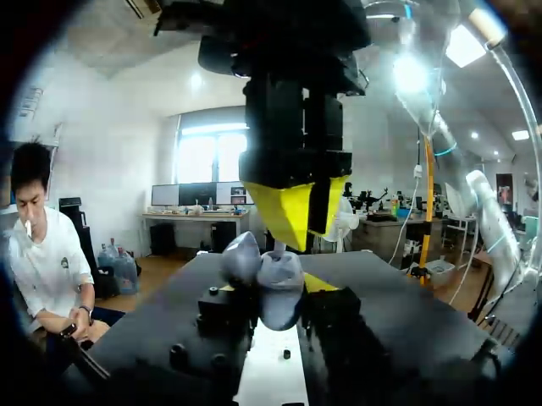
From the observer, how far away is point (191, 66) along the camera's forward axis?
4.928ft

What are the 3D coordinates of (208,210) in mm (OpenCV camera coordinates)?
(-989, 47, 2381)

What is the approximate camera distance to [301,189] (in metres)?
0.070

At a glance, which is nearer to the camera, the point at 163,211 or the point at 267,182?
the point at 267,182

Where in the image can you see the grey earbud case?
(263,274)

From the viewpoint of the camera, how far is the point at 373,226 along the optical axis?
4.540ft

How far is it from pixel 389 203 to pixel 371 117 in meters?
1.595

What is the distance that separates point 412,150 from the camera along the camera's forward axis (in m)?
2.665

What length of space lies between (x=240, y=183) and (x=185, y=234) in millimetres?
1371

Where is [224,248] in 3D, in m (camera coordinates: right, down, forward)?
(-0.732, 0.561, 2.295)

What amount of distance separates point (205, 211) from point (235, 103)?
184.6 centimetres

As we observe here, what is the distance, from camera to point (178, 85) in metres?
1.791

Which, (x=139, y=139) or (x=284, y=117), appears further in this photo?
(x=139, y=139)

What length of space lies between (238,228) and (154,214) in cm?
128.3

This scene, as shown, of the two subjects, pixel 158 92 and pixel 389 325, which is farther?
pixel 158 92

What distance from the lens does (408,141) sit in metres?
2.654

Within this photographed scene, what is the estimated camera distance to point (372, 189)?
2783mm

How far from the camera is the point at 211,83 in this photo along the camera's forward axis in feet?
6.393
